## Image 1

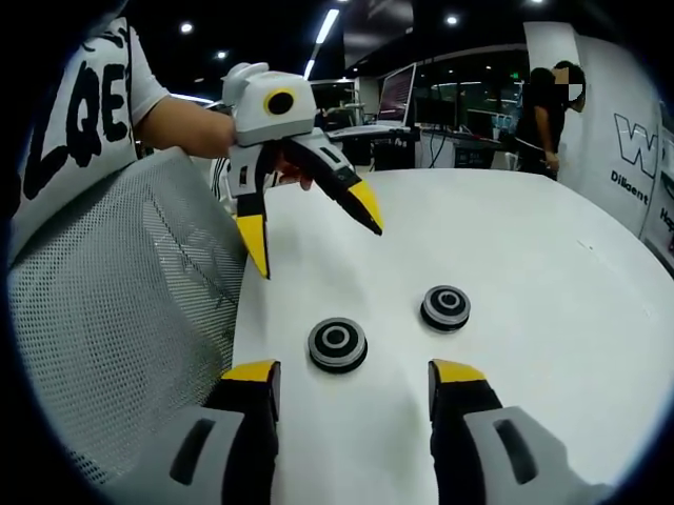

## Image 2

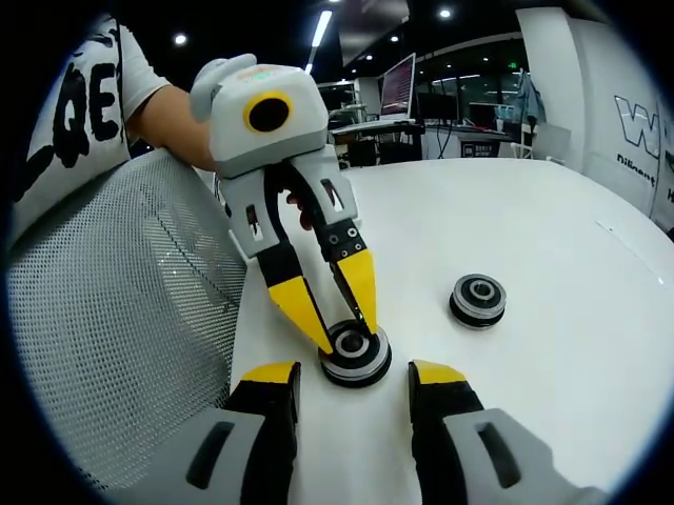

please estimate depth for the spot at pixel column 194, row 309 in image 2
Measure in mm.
160
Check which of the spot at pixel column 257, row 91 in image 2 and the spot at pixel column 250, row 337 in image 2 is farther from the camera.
spot at pixel column 250, row 337 in image 2
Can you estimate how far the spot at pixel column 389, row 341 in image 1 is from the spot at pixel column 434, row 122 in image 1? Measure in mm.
2710
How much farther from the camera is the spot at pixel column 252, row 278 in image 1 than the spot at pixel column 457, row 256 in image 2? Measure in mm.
43
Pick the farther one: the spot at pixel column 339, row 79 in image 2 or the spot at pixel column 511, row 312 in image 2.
spot at pixel column 339, row 79 in image 2
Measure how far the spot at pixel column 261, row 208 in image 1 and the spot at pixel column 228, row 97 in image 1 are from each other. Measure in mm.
116
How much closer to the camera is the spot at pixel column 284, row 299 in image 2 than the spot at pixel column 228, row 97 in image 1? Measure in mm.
23
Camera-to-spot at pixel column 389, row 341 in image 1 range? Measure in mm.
167
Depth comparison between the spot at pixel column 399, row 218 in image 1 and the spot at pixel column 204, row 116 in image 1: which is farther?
spot at pixel column 399, row 218 in image 1
